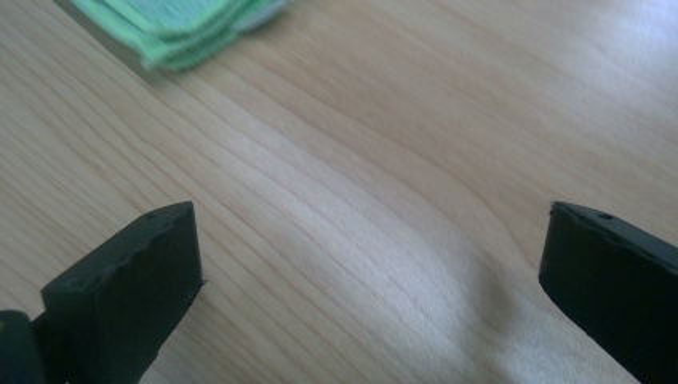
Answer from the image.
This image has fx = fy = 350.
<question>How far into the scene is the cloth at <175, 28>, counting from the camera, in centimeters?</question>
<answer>Somewhere near 14.7 centimeters.</answer>
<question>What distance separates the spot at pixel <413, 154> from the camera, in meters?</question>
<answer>I'd estimate 0.131 meters.</answer>
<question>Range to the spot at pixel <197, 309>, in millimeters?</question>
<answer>That's 108 millimeters.</answer>
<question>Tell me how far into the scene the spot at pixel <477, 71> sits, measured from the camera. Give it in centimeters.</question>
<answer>Somewhere near 14.9 centimeters.</answer>
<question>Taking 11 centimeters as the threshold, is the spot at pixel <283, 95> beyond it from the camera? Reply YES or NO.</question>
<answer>YES</answer>
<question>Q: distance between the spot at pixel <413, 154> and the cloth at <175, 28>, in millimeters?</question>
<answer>The distance is about 114 millimeters.</answer>
